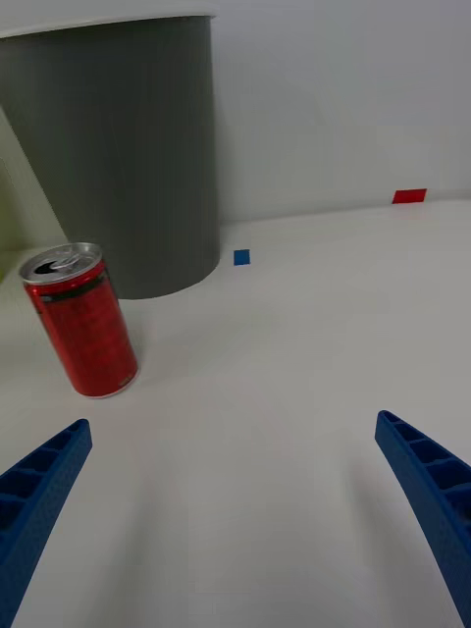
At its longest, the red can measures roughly 11.3 centimeters.
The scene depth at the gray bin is 30.6 centimeters.
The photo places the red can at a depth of 24.0 centimeters.
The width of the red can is 4.9 centimeters.
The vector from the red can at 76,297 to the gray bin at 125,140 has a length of 14.6 centimeters.
